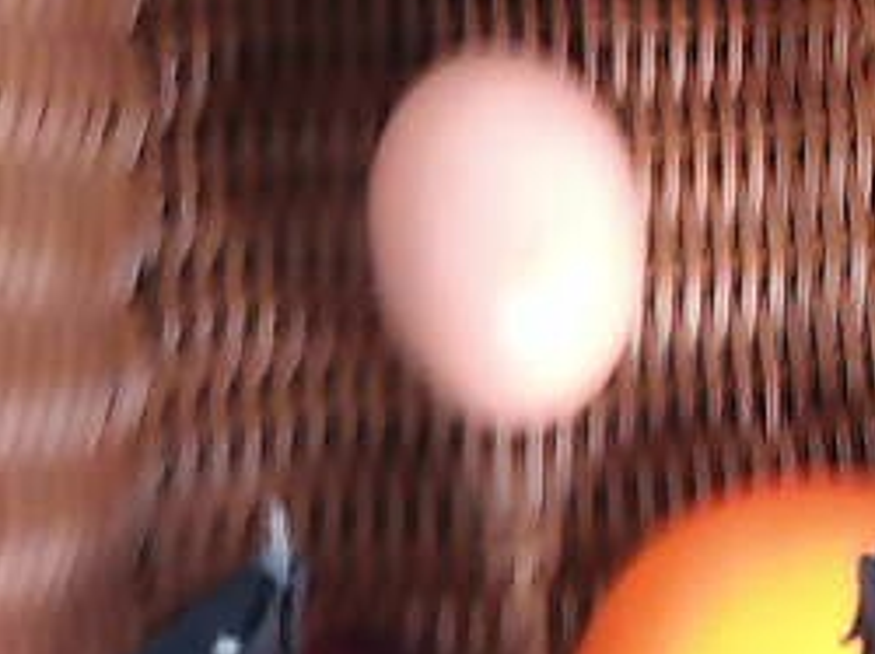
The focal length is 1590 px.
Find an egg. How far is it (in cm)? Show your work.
Pixel: (502, 187)
Endpoints: (507, 50), (507, 428)
Size in pixels = 428 - 50 = 378 px
Actual size ≈ 6.0 cm
Distance = focal length · actual size / size in pixels = 1590 · 6.0 / 378 = 25.2 cm
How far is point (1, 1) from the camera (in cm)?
23.7
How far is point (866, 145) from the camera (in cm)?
28.8
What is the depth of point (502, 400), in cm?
24.5
